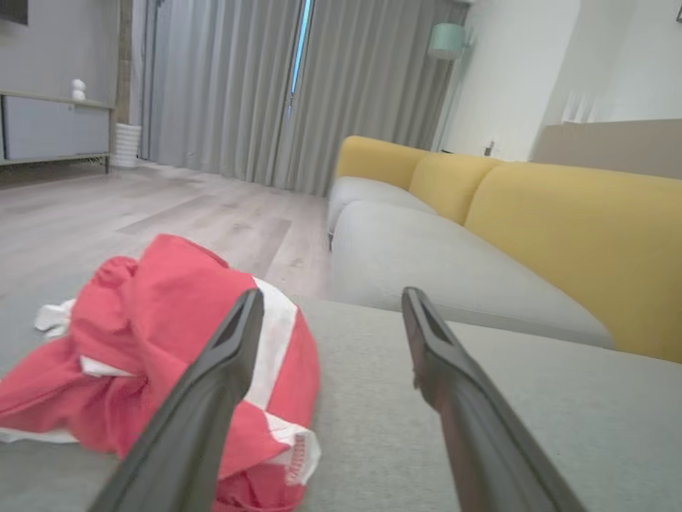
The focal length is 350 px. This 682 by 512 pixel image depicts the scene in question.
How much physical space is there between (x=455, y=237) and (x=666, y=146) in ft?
2.354

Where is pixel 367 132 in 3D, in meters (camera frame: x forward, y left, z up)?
(3.542, -0.266, 1.230)

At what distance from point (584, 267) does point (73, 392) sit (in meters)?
1.073

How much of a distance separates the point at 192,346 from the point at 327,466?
0.385ft

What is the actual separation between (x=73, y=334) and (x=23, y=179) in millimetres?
2525

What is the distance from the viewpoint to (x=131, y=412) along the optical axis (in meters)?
0.194

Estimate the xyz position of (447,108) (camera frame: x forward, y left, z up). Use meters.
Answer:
(3.338, -0.996, 1.382)

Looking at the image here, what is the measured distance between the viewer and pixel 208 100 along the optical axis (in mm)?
3383

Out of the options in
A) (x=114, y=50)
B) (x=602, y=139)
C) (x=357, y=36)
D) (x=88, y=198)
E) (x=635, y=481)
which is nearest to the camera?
(x=635, y=481)

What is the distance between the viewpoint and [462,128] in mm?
2860

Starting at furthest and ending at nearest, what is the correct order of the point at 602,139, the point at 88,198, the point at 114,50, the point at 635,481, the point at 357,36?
the point at 357,36, the point at 114,50, the point at 88,198, the point at 602,139, the point at 635,481

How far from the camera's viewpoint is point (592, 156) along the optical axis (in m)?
1.418

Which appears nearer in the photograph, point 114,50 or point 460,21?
point 114,50

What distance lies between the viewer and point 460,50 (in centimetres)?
290.9

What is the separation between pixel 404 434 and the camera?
261 millimetres

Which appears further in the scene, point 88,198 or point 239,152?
point 239,152

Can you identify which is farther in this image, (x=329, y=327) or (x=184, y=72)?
(x=184, y=72)

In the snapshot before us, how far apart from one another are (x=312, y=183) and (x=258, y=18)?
1.564 m

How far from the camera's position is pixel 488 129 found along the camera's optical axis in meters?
2.380

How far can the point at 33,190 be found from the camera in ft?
5.960

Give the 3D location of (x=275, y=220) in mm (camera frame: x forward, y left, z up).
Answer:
(2327, 439, 232)

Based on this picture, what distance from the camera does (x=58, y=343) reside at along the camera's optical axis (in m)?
0.215

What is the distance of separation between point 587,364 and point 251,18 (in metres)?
3.779
